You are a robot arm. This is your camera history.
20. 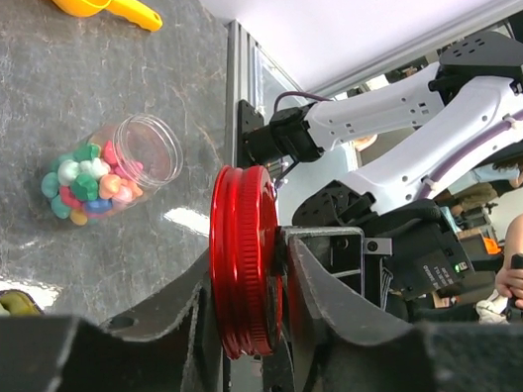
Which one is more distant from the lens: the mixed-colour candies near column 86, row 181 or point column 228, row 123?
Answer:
point column 228, row 123
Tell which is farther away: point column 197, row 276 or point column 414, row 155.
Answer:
point column 414, row 155
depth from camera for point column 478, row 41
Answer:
41.7 centimetres
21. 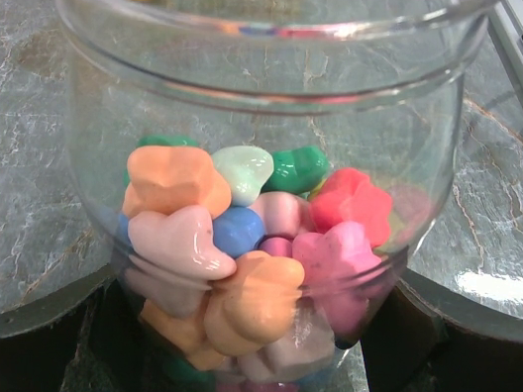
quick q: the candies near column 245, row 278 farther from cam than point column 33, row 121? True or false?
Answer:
false
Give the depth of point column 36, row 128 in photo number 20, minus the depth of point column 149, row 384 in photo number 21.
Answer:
25.1 centimetres
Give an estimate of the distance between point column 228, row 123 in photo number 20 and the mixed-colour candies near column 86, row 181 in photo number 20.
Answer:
37.3 centimetres
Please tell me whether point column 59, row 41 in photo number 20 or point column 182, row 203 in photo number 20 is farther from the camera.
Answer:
point column 182, row 203 in photo number 20
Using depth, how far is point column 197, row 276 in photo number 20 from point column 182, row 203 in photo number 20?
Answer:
42.3 centimetres
